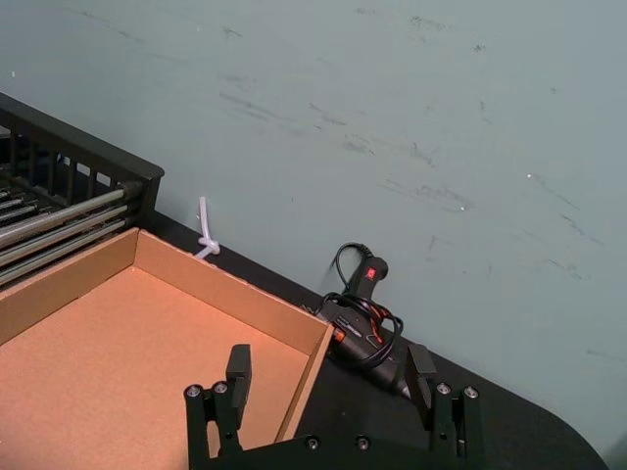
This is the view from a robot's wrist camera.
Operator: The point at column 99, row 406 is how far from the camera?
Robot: About 238mm.
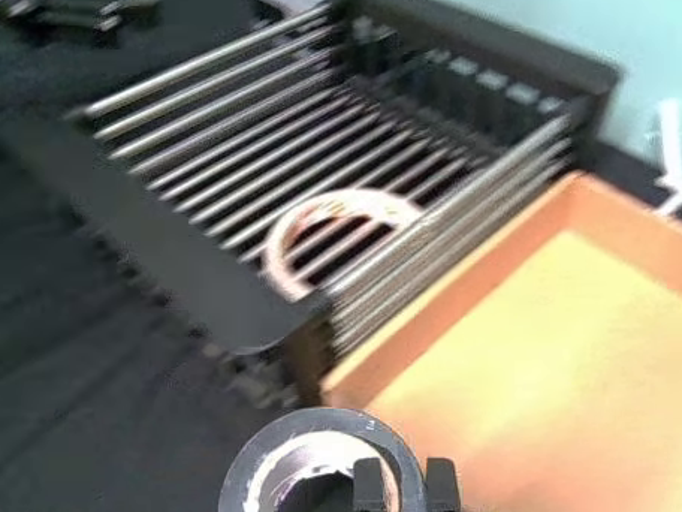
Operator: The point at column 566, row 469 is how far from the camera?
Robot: About 246mm.
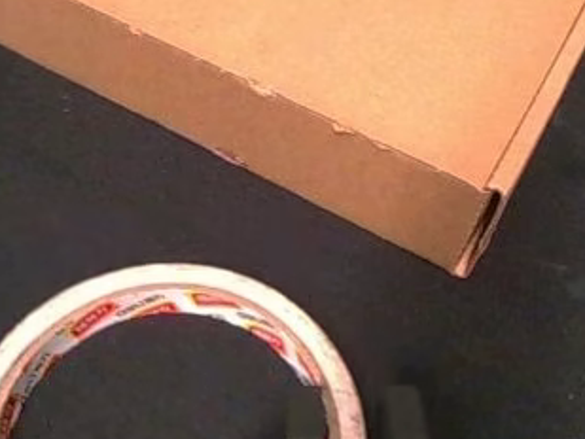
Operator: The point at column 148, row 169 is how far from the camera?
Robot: About 230mm.
